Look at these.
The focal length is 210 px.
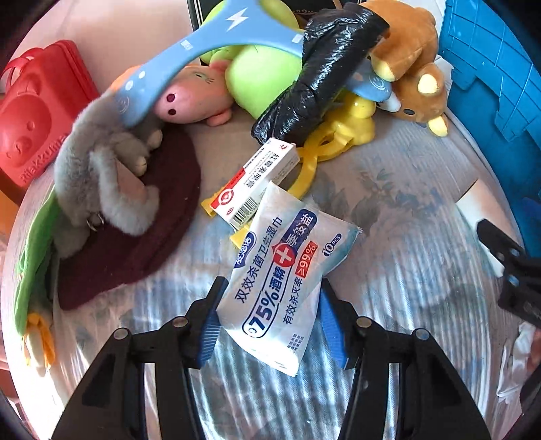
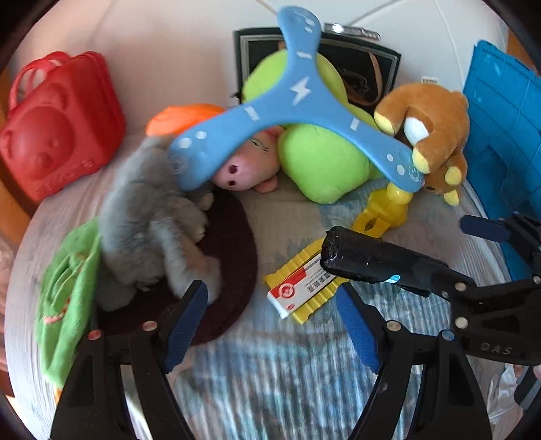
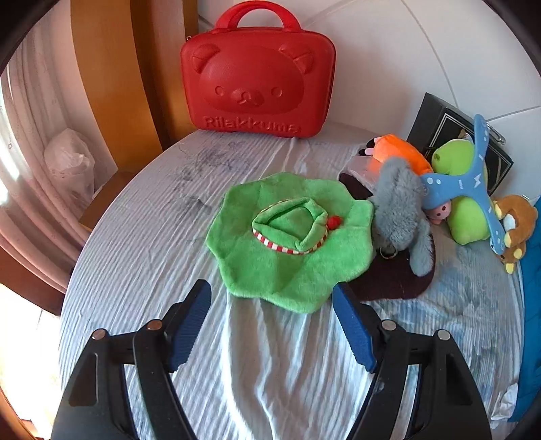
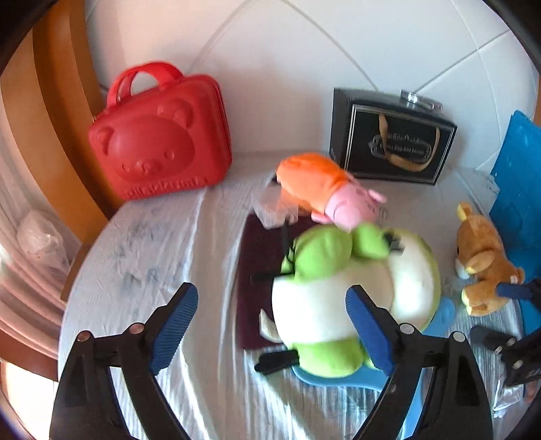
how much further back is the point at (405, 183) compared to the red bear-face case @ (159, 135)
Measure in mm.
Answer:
Estimated 112 millimetres.
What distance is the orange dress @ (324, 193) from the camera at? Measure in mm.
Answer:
The orange dress @ (324, 193) sits about 306 millimetres away.
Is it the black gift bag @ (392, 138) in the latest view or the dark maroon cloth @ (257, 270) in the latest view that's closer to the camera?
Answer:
That's the dark maroon cloth.
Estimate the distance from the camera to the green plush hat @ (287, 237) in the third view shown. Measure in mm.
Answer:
Around 235 millimetres.
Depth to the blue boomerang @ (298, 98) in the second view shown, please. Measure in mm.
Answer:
About 157 millimetres.
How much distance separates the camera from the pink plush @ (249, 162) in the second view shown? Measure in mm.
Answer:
About 178 millimetres from the camera.
